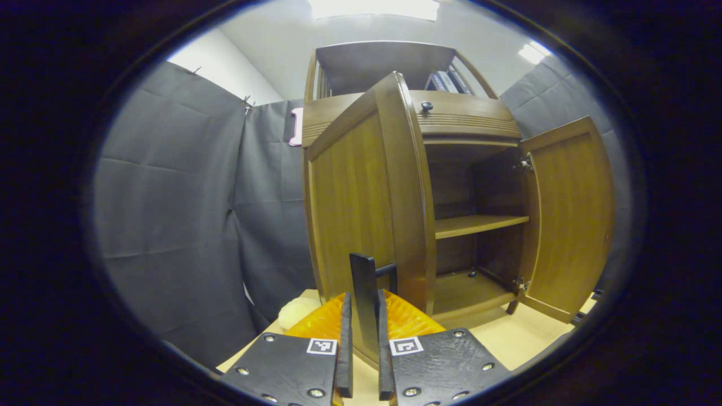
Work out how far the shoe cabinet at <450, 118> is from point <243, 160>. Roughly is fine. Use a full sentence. The shoe cabinet at <450, 118> and point <243, 160> sit about 112 cm from each other.
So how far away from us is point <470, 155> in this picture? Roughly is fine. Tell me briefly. By my estimate, point <470, 155> is 51 cm from the camera.
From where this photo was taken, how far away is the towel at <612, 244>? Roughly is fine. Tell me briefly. I don't see any towel in this image.
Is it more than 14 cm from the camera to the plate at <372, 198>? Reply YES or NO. No plate in view, so I can't say.
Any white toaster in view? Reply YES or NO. NO
